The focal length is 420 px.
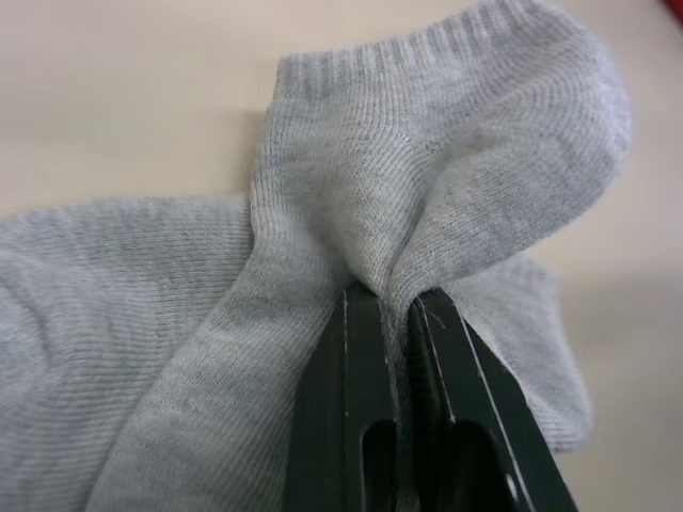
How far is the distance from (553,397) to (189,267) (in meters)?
0.092

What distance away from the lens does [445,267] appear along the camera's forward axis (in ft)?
0.268

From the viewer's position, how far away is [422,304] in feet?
0.252

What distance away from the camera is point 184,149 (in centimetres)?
10.1

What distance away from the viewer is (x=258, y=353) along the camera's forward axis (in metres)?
0.082

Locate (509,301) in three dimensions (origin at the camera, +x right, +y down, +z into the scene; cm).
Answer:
(4.3, 1.2, 10.8)

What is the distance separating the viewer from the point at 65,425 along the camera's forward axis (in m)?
0.071

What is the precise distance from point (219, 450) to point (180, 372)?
16 mm

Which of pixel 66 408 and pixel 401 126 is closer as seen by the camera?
pixel 66 408

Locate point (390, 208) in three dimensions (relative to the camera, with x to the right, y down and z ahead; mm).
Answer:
(10, -10, 88)

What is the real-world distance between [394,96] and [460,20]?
30mm

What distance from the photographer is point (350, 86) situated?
10.9 centimetres

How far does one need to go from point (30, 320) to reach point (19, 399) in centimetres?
1.4

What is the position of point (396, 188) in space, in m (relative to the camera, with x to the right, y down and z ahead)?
(0.012, -0.014, 0.090)

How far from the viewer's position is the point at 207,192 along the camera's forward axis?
98 millimetres

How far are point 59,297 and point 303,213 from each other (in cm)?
5.1

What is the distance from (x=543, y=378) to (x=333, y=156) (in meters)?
0.076

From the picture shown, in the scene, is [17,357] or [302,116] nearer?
[17,357]

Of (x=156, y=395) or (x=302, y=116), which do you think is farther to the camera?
(x=302, y=116)

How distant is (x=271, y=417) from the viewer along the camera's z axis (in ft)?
0.250

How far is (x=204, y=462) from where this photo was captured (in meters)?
0.072
